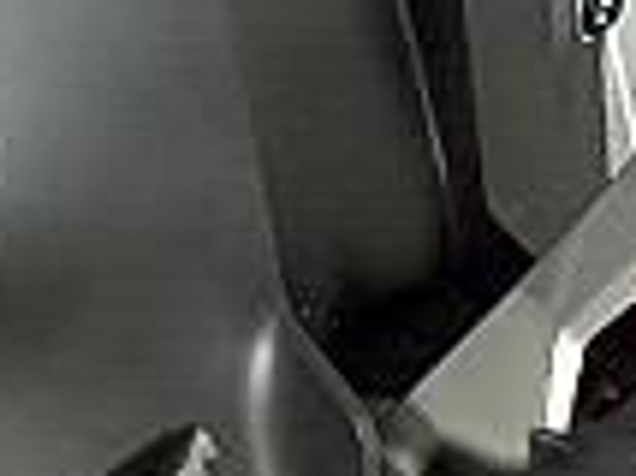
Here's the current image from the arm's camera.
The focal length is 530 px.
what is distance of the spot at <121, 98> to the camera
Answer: 206mm
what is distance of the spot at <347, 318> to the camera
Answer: 345mm
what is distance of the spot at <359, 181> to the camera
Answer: 350mm
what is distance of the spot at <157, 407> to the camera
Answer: 222mm
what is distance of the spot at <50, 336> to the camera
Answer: 190mm
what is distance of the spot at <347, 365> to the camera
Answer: 319mm
